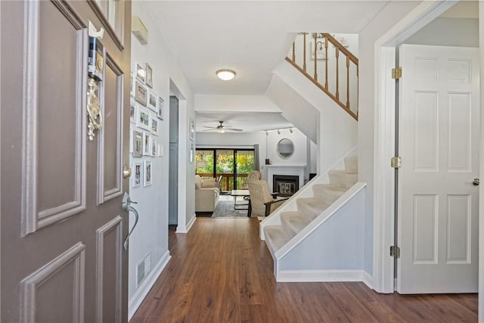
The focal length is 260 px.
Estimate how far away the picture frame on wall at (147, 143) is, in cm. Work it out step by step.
Edges: (146, 131), (146, 155)
Physical size ≈ 19.3 cm
Size in pixels = 155 - 131 = 24 px
Distance from the camera = focal length * physical size / size in pixels = 260 * 19.3 / 24 = 209.1 cm
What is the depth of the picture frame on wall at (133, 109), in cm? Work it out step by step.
Edges: (133, 97), (133, 122)
Physical size ≈ 17.3 cm
Size in pixels = 122 - 97 = 25 px
Distance from the camera = focal length * physical size / size in pixels = 260 * 17.3 / 25 = 179.9 cm
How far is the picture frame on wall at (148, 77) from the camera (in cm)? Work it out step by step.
Edges: (148, 64), (149, 87)
Physical size ≈ 19.1 cm
Size in pixels = sqrt((149 - 148)^2 + (87 - 64)^2) = 23 px
Distance from the camera = focal length * physical size / size in pixels = 260 * 19.1 / 23 = 215.9 cm
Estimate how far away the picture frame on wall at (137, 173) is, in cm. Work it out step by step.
Edges: (137, 162), (136, 187)
Physical size ≈ 18.5 cm
Size in pixels = sqrt((137 - 136)^2 + (187 - 162)^2) = 25 px
Distance from the camera = focal length * physical size / size in pixels = 260 * 18.5 / 25 = 192.4 cm
